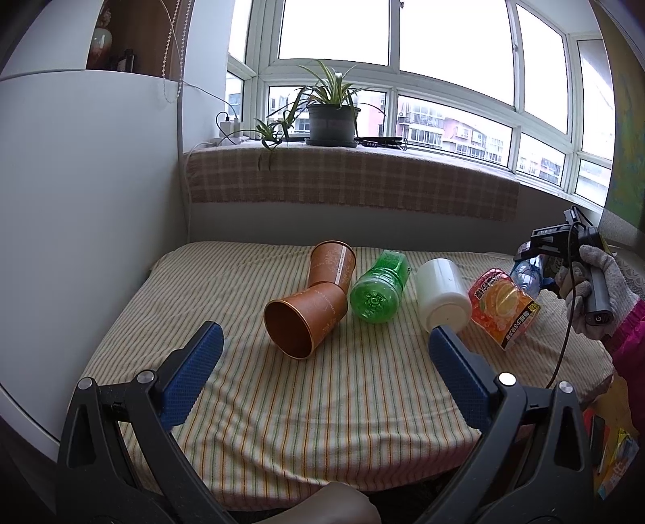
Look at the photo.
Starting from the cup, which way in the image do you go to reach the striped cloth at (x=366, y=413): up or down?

Down

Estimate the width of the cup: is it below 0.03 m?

No

